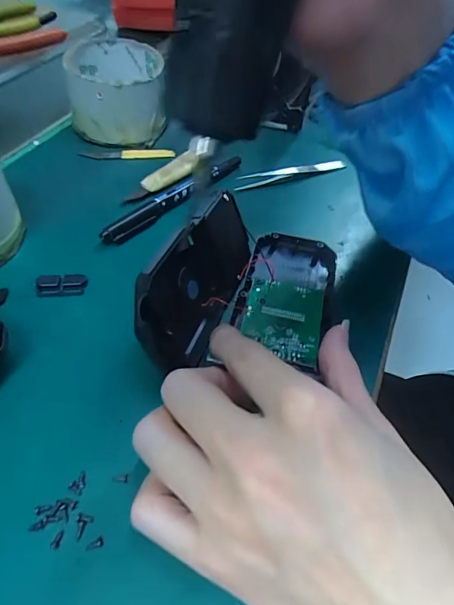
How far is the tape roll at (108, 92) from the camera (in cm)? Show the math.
Edge pixels: (114, 37), (114, 146)
Physical span ≈ 9.4 cm
Apparent span = 146 − 37 = 109 px
Focal length ≈ 400 px
Distance from the camera = focal length × physical span / apparent span = 400 × 9.4 / 109 = 34.5 cm
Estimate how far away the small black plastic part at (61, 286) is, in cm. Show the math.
Edge pixels: (35, 286), (87, 284)
Physical span ≈ 3.2 cm
Apparent span = √((87 − 35)² + (286 − 284)²) = 52 px
Distance from the camera = focal length × physical span / apparent span = 400 × 3.2 / 52 = 24.6 cm
